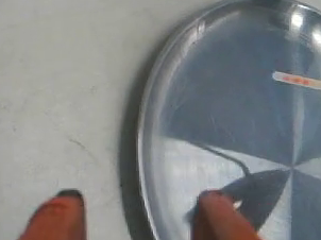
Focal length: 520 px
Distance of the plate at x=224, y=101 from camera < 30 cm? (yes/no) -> No.
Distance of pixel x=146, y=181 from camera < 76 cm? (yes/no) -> Yes.
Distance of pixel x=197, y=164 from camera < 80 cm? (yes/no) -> Yes.
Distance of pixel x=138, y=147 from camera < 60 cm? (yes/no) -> Yes.
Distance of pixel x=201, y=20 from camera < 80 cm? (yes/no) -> Yes.
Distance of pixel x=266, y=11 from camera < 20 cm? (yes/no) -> No.
